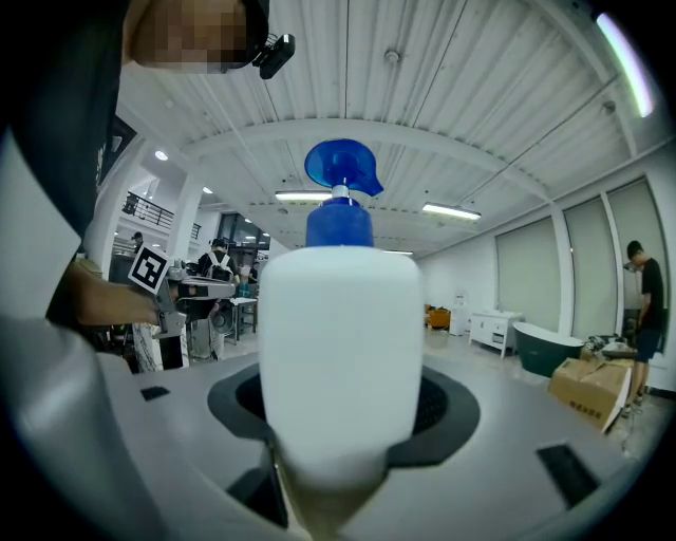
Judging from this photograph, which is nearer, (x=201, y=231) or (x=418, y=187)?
(x=418, y=187)

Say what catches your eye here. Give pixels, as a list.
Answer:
- bottle (340,358)

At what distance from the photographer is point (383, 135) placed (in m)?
1.308

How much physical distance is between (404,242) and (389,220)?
2383mm

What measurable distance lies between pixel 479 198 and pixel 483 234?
1591 mm

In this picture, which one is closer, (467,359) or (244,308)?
(467,359)

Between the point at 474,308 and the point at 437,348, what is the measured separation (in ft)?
5.292

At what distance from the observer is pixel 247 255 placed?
7590mm

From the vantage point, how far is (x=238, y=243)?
7539 mm

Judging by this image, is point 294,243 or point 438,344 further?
point 294,243

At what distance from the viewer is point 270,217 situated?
3.885m

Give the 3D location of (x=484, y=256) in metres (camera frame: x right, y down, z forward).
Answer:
(3.587, -0.338, 3.193)

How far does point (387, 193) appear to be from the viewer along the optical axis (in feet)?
8.720

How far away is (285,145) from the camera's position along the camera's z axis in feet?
5.410

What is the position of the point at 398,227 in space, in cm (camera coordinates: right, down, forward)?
(157.9, -115.1, 414.5)

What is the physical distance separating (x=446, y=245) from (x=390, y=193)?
3299mm

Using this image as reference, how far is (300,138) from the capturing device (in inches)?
61.36

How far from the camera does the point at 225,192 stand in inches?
98.79
